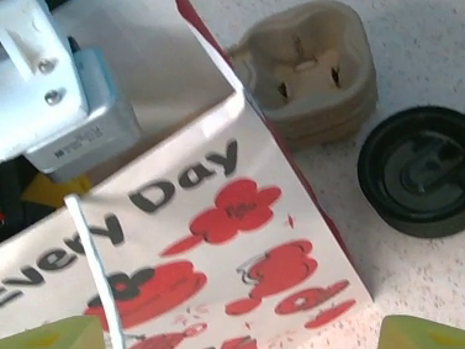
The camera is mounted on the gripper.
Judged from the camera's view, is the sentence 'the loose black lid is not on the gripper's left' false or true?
true
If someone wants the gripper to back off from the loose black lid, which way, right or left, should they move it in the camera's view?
left
